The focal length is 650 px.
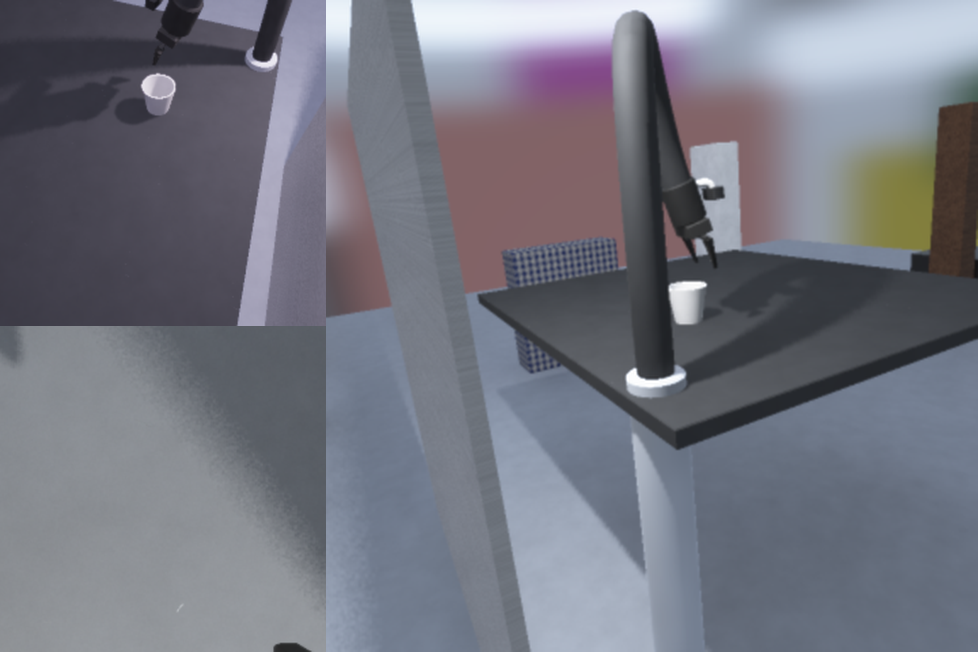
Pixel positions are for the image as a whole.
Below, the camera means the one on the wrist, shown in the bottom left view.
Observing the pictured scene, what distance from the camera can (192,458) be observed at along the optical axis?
257 mm

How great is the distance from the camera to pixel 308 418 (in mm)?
267

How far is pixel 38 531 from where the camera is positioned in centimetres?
24.4

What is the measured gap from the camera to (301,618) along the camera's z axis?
26.1 cm

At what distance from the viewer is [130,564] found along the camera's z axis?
0.25m

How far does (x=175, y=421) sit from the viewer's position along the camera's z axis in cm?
25.7

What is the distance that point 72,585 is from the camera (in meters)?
0.24

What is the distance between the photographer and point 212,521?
257mm

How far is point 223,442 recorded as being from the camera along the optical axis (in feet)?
0.85
